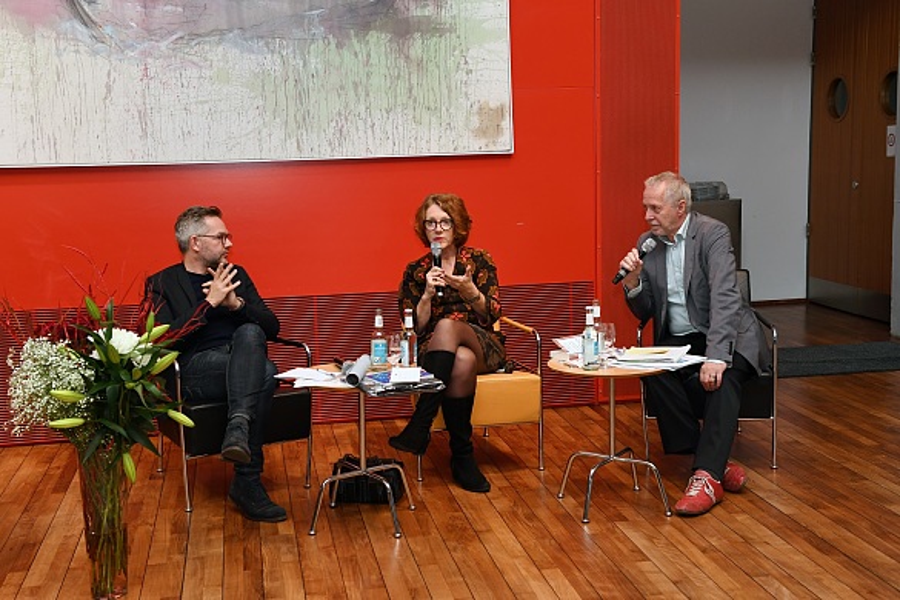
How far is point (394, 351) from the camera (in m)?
5.492
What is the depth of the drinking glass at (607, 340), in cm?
557.0
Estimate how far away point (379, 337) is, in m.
5.441
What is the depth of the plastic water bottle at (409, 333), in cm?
545.7
